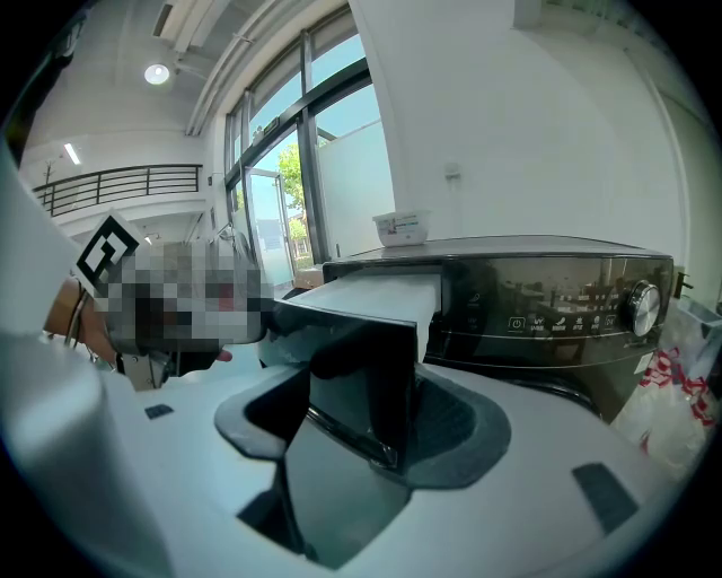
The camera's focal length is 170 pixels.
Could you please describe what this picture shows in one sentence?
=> A fisheye view from a gripper shows its jaws at the open detergent drawer of a dark front-loading washing machine, in a bright white room with tall windows and a pixelated area on the left.
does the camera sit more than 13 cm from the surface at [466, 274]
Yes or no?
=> Yes
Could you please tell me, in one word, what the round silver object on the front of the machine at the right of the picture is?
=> Knob
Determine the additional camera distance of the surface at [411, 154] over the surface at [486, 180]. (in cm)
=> About 15.9 cm
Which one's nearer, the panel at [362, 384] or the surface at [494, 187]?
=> The panel at [362, 384]
